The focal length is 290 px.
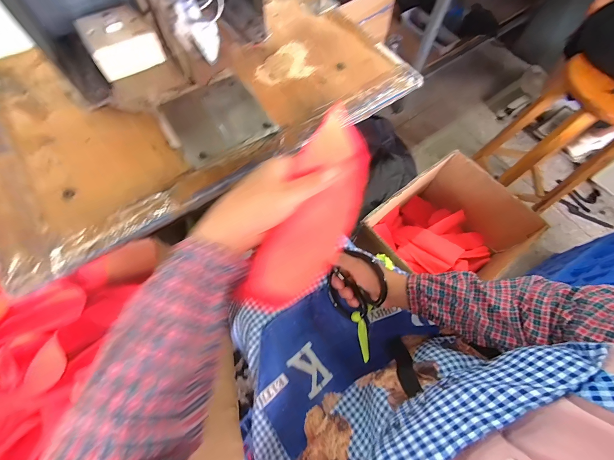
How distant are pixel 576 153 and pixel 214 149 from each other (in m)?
1.602

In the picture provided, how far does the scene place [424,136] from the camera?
4.550ft

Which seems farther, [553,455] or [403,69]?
[403,69]

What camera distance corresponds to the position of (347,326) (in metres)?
0.459

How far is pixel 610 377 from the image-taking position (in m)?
0.188

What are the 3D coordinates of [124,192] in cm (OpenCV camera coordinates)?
(-22.5, -4.6, 35.5)

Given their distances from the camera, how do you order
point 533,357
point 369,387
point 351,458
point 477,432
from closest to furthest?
point 477,432 → point 533,357 → point 351,458 → point 369,387

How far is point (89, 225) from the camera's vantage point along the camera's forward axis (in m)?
0.335

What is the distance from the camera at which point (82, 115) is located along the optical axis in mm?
397

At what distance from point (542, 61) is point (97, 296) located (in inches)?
100.44

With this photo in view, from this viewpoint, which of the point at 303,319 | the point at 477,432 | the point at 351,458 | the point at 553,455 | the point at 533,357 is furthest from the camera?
the point at 303,319

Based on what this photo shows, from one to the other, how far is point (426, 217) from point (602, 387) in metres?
0.883

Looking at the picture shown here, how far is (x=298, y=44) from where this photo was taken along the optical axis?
1.558 feet

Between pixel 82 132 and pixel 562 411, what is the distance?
1.865 feet

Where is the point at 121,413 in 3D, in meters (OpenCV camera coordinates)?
(-0.120, 0.119, 0.187)

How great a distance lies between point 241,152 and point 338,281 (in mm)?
241

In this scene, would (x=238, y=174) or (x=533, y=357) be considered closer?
(x=533, y=357)

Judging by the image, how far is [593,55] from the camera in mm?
831

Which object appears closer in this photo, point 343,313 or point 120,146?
point 120,146

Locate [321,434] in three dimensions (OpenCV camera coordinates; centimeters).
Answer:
(1.9, 26.4, 36.9)

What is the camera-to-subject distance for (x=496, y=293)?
358 mm

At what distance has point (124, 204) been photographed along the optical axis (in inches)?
13.72

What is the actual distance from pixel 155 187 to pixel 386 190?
38.37 inches
